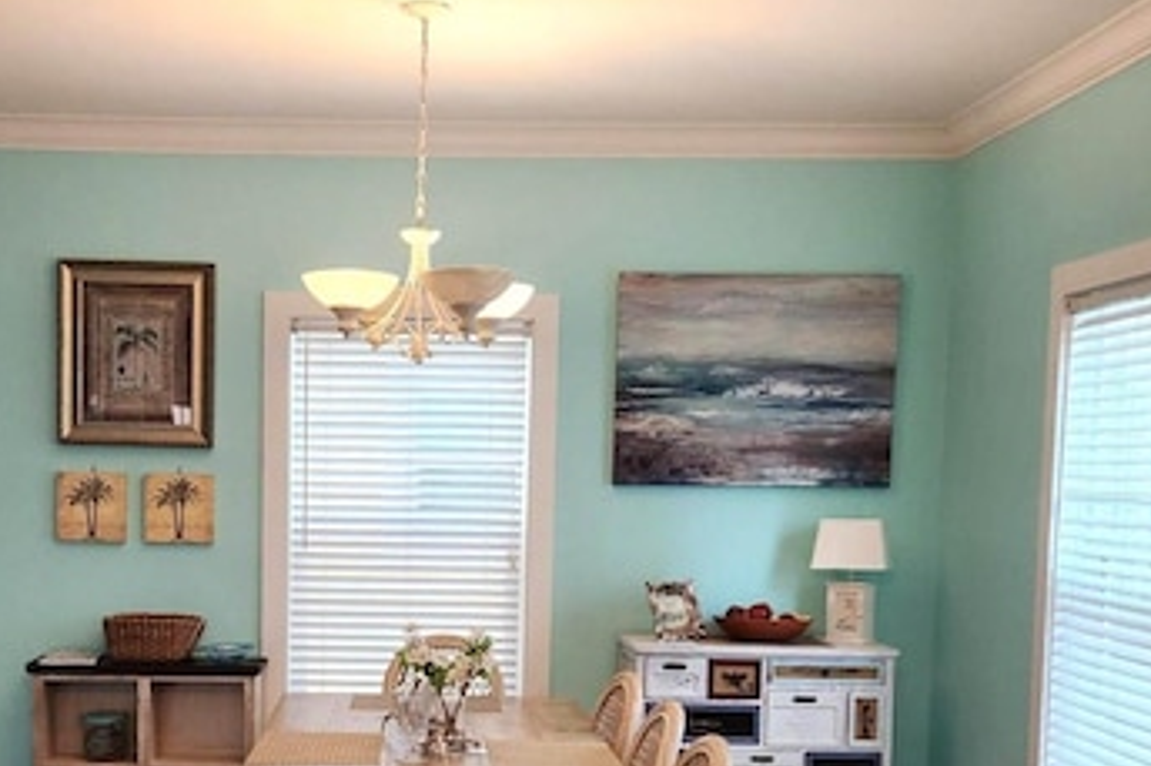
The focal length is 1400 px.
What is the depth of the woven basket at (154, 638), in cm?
497.7
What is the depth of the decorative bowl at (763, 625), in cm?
488.7
